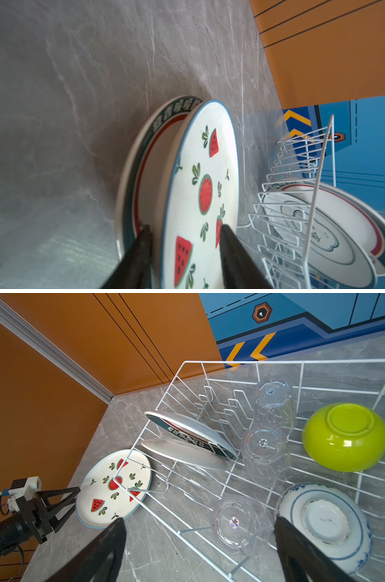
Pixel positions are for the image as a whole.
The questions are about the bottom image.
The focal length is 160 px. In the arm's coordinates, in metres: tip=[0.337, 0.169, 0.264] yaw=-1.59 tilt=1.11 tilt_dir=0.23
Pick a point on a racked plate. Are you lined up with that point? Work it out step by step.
Racked plate: at (187, 436)
Spot straight below the gripper: (247, 536)
Error right in the picture ≈ -0.068 m
Error up in the picture ≈ 0.133 m
Picture right, in the arm's axes = (cos(yaw), sin(yaw)) = (cos(-1.59), sin(-1.59)) = (-0.019, -1.000)
Picture up, in the arm's axes = (-sin(yaw), cos(yaw)) = (1.000, -0.019)
Move = error right * picture right + error up * picture up = -0.068 * (-0.019, -1.000) + 0.133 * (1.000, -0.019) = (0.134, 0.065) m
Target = tip + move = (0.337, 0.169) + (0.134, 0.065) = (0.471, 0.234) m
Distance to move = sqrt(0.134^2 + 0.065^2) = 0.149 m
Lined up (within 0.02 m)? 0.149 >= 0.02, so no
